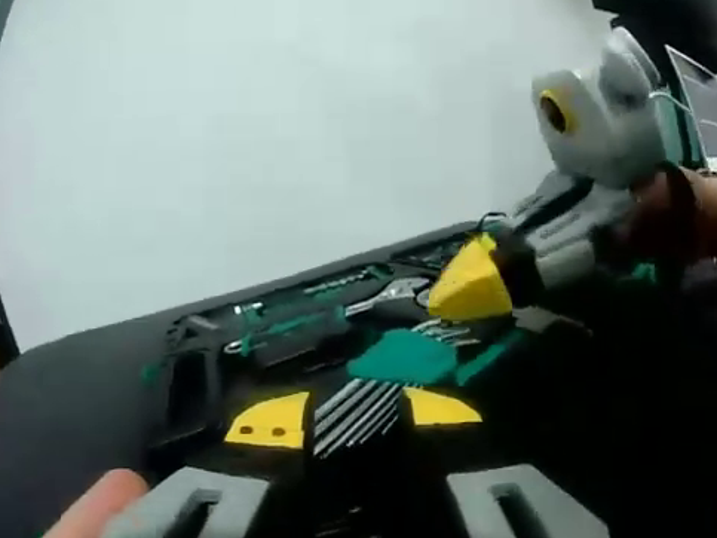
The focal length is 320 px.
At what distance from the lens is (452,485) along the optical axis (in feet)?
0.186

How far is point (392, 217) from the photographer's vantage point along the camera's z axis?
732 millimetres

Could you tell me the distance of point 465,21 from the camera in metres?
0.765

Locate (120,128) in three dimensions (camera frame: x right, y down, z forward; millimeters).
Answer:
(-460, -265, 431)

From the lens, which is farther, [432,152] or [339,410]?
[432,152]

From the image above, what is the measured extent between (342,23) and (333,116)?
0.269 metres

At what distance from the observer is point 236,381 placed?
0.179 metres

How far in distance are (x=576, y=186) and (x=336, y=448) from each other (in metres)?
0.186

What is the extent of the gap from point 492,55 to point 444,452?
3.881 feet

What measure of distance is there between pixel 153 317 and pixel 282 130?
443mm

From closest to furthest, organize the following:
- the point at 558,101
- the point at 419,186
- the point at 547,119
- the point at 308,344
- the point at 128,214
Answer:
1. the point at 558,101
2. the point at 547,119
3. the point at 308,344
4. the point at 128,214
5. the point at 419,186

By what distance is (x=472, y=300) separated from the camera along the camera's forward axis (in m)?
0.154

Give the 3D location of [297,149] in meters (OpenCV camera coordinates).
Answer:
(-0.125, -0.246, 0.606)

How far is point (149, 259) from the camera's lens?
501 mm

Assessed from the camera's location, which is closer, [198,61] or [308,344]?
[308,344]

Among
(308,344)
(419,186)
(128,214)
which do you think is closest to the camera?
(308,344)

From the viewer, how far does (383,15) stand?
0.636 metres

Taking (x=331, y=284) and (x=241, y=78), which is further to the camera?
(x=241, y=78)

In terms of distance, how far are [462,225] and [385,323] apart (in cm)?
59.8

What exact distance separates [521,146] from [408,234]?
1.964 ft

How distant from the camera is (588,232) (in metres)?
0.118

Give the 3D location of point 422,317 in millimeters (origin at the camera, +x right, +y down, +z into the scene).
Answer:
(47, 36, 226)

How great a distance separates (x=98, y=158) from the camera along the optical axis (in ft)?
1.377
